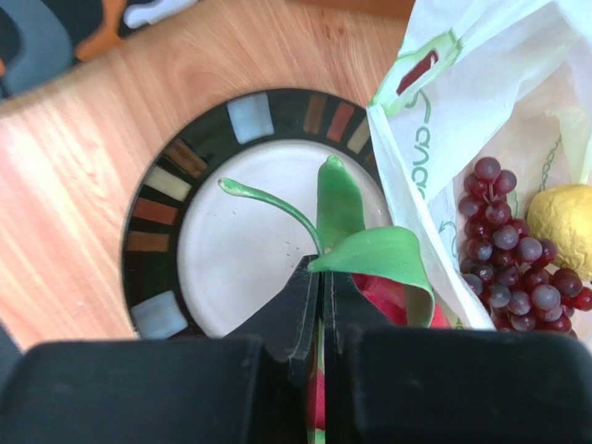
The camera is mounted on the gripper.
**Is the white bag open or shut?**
The white bag is open.

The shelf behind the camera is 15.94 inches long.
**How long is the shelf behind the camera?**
The shelf is 15.94 inches long.

**Compare point [170, 385] with the plate at [167, 250]: which one is closer to the camera? Answer in a sentence.**
That's point [170, 385].

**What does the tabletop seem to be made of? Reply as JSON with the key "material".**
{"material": "wood"}

**Is point [327, 142] nearer to the camera than point [37, 98], or the other way round? Tell me briefly.**
Point [37, 98], I think.

**Give me the depth of point [222, 33]. No need to be exact. Answer in a sentence.**
Point [222, 33] sits about 27cm away.

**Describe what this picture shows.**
A dark gripper holds something red with green leaves over a round plate on a wooden surface, next to a white bag with grapes and a yellow fruit.

